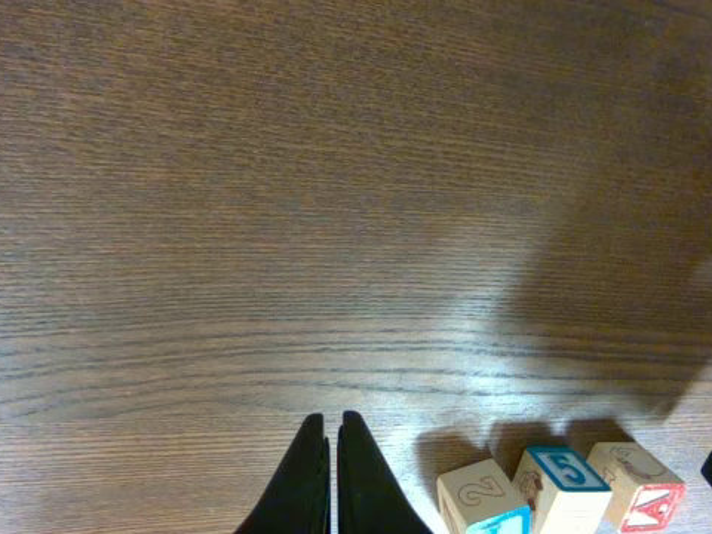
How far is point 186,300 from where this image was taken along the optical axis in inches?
6.86

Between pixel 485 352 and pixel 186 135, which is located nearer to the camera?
pixel 186 135

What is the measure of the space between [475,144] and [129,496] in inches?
7.81

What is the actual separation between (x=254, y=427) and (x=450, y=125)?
144 millimetres

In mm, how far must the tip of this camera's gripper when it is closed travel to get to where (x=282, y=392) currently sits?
107

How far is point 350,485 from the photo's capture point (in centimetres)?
6.5

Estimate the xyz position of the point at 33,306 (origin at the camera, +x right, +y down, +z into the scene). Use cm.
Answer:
(-11.1, 1.4, 16.1)

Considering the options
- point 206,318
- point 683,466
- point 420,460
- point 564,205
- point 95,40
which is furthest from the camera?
point 683,466

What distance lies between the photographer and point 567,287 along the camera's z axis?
21.7cm

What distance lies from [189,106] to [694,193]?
0.216 m

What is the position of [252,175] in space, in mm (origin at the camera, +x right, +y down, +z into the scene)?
(-36, -32, 166)

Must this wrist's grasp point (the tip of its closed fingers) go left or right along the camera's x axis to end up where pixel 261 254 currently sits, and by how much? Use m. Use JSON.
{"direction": "left", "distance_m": 0.030}

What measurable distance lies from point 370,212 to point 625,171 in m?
0.112

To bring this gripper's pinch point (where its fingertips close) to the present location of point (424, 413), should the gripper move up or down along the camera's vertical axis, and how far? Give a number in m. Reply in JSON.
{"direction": "down", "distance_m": 0.033}

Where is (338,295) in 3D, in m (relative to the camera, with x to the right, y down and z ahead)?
(-0.007, 0.011, 0.190)

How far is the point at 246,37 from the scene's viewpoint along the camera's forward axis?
0.152 m

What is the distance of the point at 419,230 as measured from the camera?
189 mm

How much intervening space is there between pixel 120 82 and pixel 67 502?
16.4 centimetres

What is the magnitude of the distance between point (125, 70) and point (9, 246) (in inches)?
2.73

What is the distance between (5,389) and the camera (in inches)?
6.60

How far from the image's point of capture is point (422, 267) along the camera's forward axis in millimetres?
195

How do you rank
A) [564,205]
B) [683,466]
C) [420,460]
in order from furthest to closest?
[683,466] > [420,460] > [564,205]

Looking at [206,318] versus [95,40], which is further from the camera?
[206,318]

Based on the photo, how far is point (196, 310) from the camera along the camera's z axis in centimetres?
17.7

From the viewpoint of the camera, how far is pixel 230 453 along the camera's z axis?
0.201 m

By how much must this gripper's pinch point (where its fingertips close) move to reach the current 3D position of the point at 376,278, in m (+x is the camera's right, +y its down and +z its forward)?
(0.012, -0.030, 0.096)

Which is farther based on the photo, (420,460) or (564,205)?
(420,460)
